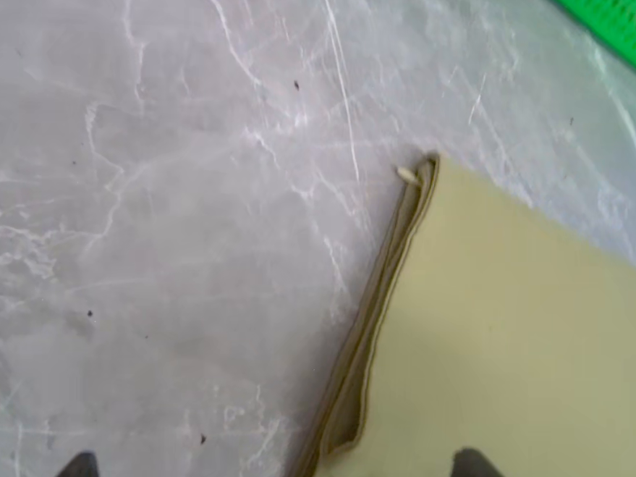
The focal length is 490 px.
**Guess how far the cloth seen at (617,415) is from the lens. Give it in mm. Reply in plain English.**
Measured from the camera, the cloth seen at (617,415) is 261 millimeters away.

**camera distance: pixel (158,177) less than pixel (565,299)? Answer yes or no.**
yes

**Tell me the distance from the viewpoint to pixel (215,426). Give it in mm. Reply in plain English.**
From the viewpoint of this photo, pixel (215,426) is 186 millimeters away.

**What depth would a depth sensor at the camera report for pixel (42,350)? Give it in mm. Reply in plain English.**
Pixel (42,350) appears at a camera distance of 170 millimeters.

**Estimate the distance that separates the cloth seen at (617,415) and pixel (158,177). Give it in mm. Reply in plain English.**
The straight-line distance between the cloth seen at (617,415) and pixel (158,177) is 248 millimeters.

